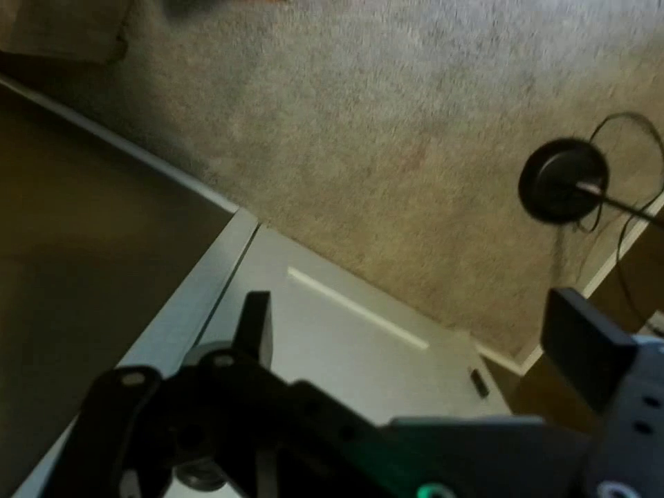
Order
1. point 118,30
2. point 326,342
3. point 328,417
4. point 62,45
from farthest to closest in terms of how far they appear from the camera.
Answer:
1. point 118,30
2. point 62,45
3. point 326,342
4. point 328,417

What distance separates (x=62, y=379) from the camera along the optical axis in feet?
1.661

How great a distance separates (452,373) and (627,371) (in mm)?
1005

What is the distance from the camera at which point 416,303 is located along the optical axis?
1.302 m

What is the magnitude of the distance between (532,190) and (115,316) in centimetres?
94.6

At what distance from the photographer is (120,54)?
3.655 feet

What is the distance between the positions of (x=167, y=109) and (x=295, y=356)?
0.690 metres

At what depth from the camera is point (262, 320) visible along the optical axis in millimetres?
137

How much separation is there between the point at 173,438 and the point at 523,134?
1.192 metres

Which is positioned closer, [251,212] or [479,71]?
[479,71]

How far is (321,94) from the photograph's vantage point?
3.746ft

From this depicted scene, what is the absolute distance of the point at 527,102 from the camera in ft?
3.747

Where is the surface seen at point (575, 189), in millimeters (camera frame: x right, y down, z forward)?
(544, -134, 1162)

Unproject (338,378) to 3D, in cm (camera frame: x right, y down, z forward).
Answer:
(1.0, 20.4, 79.7)

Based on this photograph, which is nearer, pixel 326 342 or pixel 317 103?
pixel 326 342

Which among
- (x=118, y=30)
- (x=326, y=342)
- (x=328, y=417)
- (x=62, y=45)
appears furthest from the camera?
(x=118, y=30)

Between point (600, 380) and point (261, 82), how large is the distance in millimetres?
1104

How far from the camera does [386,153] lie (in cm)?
118.3

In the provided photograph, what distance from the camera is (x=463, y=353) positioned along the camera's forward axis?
1.220 m

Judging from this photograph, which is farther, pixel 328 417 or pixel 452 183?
pixel 452 183

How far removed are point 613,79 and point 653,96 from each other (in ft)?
0.319

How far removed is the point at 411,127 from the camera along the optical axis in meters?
1.163

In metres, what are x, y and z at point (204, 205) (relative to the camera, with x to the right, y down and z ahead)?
(-0.293, -0.099, 1.155)
